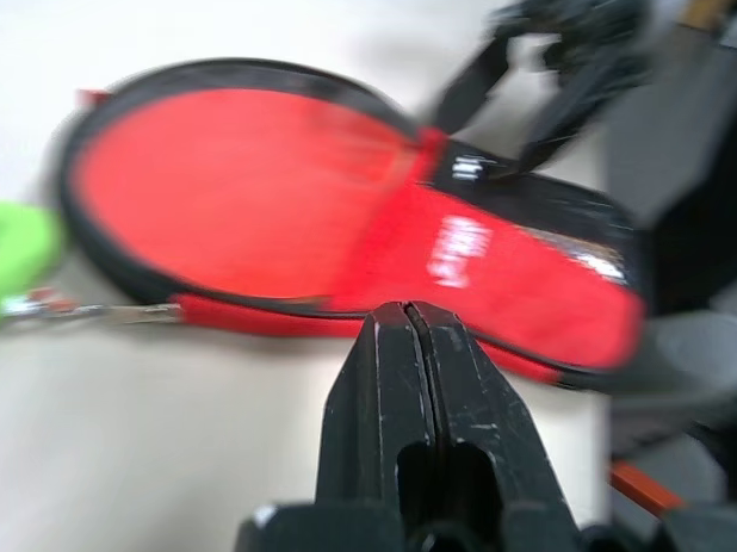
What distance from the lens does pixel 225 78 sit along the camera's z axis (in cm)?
26.6

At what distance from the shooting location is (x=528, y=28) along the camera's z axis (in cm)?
25.3

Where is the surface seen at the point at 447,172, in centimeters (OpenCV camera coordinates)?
(4.0, -5.3, 24.0)

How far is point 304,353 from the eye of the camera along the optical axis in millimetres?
179

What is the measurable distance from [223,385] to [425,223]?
0.11m

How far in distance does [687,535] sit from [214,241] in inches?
6.99

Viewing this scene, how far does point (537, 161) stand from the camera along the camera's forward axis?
0.768 ft

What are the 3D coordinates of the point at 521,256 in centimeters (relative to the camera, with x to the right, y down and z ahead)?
(6.7, -0.8, 20.6)

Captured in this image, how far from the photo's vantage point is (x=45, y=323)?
171 millimetres

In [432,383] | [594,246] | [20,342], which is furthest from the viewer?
[594,246]

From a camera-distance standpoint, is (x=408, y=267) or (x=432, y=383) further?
(x=408, y=267)

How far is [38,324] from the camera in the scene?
0.560 ft

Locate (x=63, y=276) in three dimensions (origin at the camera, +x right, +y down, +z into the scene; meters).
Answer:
(-0.121, 0.000, 0.184)

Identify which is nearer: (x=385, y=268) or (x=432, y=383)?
(x=432, y=383)

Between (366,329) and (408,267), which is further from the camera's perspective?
(408,267)

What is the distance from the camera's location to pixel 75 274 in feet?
0.61

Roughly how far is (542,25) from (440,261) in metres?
0.14

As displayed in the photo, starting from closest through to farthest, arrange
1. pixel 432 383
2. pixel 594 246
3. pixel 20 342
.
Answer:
pixel 432 383 → pixel 20 342 → pixel 594 246

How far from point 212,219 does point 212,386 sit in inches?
2.91

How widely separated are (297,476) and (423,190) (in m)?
0.14

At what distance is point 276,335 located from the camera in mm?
180

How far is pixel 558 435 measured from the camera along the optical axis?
6.77 inches

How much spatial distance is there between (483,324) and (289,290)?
0.08 m
